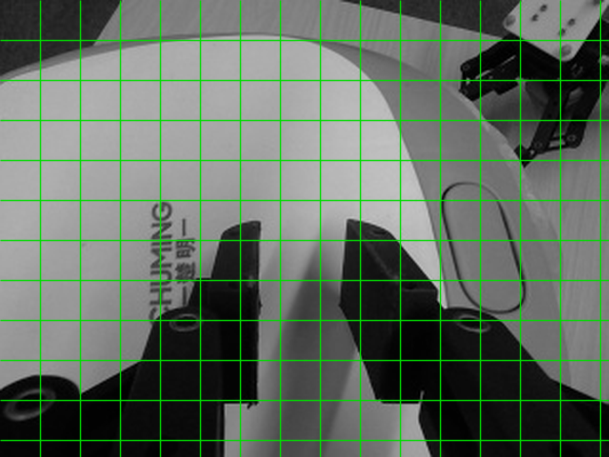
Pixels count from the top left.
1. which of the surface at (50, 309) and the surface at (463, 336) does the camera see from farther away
The surface at (50, 309)
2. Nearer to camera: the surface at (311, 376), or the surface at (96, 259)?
The surface at (311, 376)
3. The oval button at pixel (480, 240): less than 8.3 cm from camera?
No
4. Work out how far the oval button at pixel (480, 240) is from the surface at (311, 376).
Approx. 7.0 cm
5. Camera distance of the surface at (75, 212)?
Approx. 12.3 cm
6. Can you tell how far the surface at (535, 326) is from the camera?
Approx. 12.4 cm
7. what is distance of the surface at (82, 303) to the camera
Approx. 11.5 cm
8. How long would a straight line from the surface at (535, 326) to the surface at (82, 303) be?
Approx. 13.1 cm
